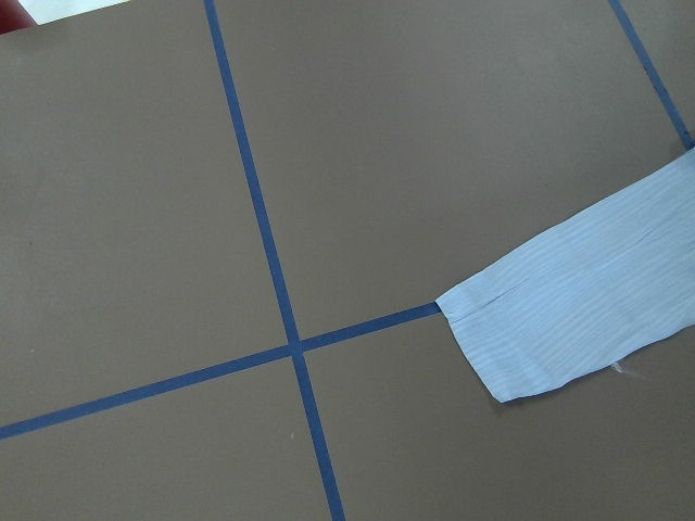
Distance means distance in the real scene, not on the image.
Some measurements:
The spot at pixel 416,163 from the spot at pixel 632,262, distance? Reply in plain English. Estimated: 20.9 centimetres.
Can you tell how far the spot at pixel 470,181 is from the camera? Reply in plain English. The camera is 46.7 centimetres from the spot at pixel 470,181.
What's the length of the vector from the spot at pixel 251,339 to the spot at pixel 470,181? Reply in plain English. It's about 24.4 centimetres.
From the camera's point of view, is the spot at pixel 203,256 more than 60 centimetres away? No.
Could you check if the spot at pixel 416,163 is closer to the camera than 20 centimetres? No.
